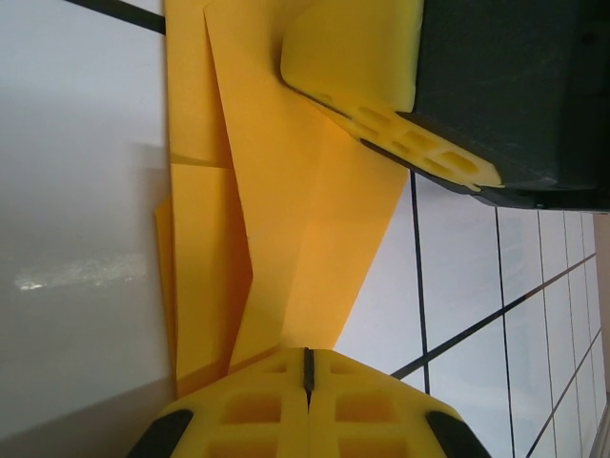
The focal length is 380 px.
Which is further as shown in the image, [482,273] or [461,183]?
[482,273]

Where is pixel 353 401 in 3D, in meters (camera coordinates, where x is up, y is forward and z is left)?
(-0.032, 0.071, -0.009)

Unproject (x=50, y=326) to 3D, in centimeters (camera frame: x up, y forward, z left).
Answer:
(-1.6, 6.2, 4.2)

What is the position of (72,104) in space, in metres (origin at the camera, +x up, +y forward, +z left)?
(0.022, 0.066, 0.041)

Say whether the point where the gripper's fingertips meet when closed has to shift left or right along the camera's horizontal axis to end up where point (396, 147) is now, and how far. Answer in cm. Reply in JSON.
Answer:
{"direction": "right", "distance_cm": 2.7}

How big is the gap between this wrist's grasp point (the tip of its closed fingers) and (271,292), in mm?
21

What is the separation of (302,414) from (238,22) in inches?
3.50

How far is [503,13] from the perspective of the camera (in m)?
0.07

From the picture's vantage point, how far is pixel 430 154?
0.10 m

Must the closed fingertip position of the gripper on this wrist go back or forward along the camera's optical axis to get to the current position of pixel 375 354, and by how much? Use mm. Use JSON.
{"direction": "forward", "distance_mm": 35}

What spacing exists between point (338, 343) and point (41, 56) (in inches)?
3.90

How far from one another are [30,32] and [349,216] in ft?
0.29

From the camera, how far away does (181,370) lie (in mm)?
78

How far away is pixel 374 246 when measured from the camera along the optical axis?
12.9cm

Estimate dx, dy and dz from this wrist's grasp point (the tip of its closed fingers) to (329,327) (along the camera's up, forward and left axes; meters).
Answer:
(0.006, 0.018, -0.006)

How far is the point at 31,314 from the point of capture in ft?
0.20

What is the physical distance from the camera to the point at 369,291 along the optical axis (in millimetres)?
127

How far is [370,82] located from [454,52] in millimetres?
17

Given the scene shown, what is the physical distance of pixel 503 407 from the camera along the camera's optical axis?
0.711 ft

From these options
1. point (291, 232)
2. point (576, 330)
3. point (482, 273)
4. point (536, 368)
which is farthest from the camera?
point (576, 330)

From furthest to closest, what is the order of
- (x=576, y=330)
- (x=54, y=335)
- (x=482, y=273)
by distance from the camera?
(x=576, y=330) > (x=482, y=273) > (x=54, y=335)

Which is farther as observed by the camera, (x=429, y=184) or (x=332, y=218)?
(x=429, y=184)

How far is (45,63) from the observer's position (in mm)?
64

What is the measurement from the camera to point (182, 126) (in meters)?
0.08

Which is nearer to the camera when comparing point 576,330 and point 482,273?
point 482,273

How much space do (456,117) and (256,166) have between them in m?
0.05
